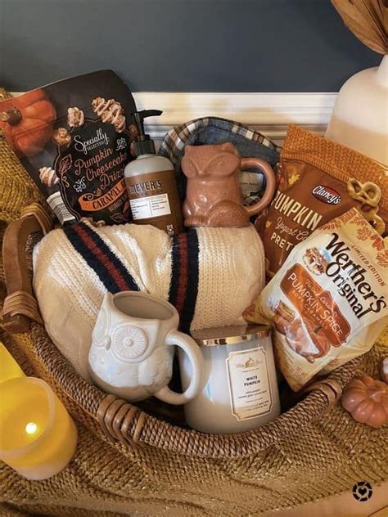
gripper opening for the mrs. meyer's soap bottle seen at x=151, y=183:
0.07m
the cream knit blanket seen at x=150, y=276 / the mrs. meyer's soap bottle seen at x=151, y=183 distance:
0.15m
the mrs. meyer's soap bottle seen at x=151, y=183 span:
0.19m
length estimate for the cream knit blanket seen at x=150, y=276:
0.33m
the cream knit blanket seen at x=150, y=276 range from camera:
0.99m
